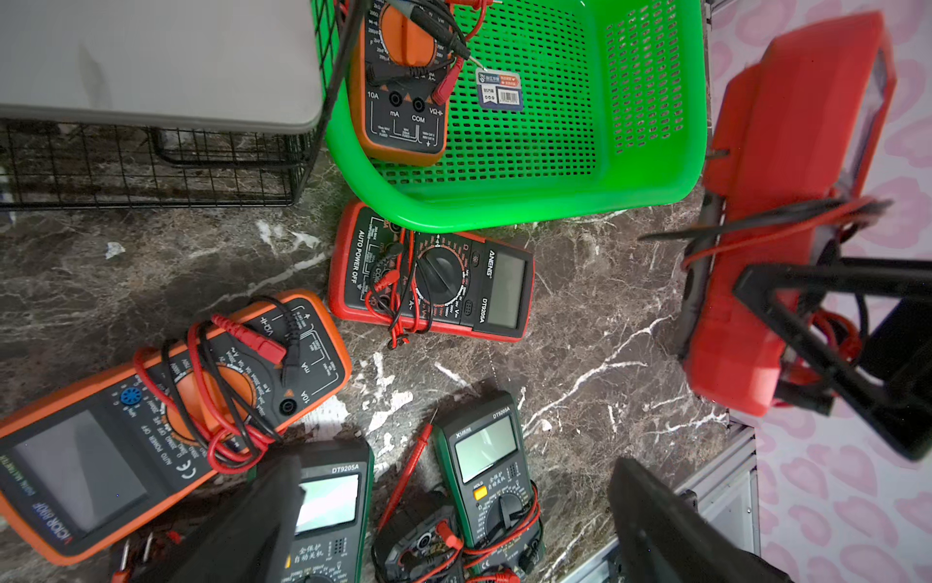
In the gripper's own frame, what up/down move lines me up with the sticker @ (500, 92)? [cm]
10.7cm up.

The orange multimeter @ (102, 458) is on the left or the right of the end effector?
Left.

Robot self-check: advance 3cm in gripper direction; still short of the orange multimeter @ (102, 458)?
Yes.

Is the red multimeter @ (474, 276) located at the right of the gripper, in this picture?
Yes.

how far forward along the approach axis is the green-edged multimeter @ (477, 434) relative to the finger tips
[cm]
15.0cm.

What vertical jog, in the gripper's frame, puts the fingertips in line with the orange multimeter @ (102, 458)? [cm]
6.5cm down.

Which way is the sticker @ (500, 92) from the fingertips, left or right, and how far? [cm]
4.5cm right.

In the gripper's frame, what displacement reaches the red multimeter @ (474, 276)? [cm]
1.7cm right, 3.1cm down, 20.0cm forward.

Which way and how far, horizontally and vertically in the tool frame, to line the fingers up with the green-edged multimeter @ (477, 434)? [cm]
2.1cm right, 15.8cm down.

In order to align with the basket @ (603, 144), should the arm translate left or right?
Right.

